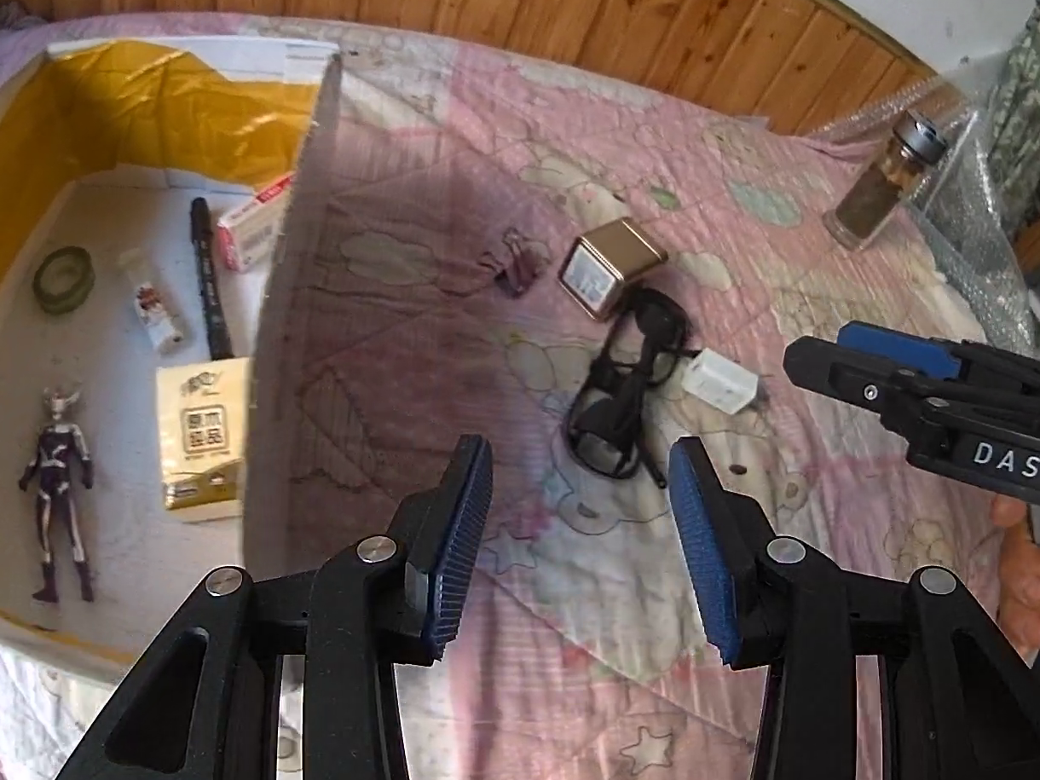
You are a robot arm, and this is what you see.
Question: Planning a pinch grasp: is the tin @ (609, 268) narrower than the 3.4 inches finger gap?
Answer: yes

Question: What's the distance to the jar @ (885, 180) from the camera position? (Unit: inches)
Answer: 21 inches

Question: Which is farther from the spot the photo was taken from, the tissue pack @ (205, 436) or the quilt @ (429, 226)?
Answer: the quilt

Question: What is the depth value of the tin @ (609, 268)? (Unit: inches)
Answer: 13 inches

